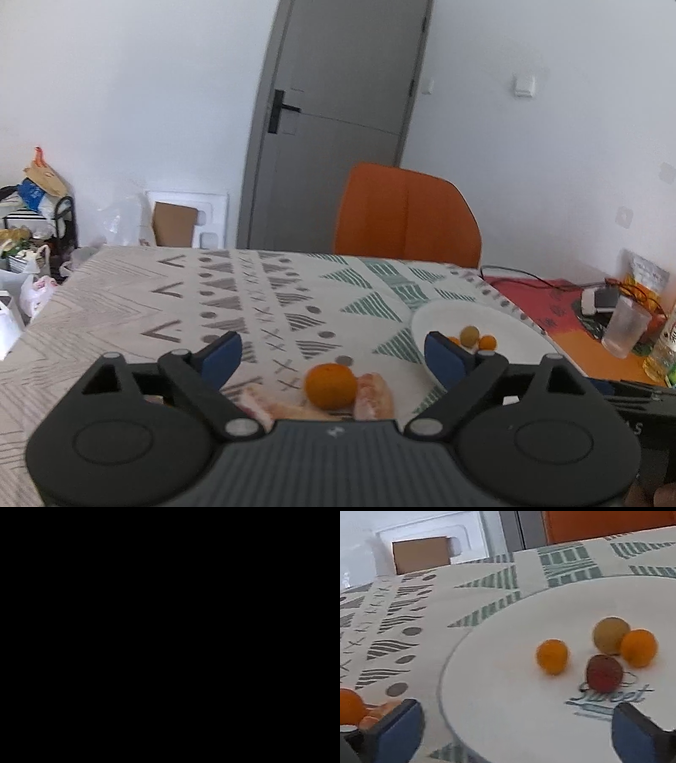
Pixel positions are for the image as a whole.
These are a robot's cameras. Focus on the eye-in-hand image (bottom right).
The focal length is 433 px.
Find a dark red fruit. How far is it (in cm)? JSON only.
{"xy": [602, 673], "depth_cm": 25.7}
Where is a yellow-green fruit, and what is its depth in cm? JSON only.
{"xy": [610, 633], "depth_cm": 29.0}
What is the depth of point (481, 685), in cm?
27.0
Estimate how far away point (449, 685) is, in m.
0.254
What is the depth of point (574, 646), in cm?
30.7
